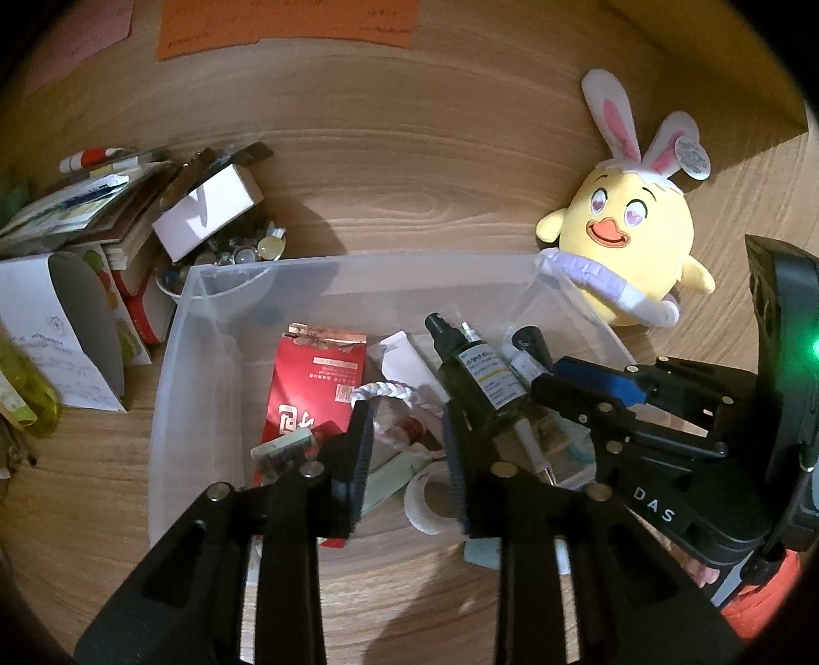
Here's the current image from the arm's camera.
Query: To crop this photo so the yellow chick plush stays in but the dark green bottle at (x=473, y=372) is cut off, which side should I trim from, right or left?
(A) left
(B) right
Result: A
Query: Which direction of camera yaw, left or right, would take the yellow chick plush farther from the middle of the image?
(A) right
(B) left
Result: B
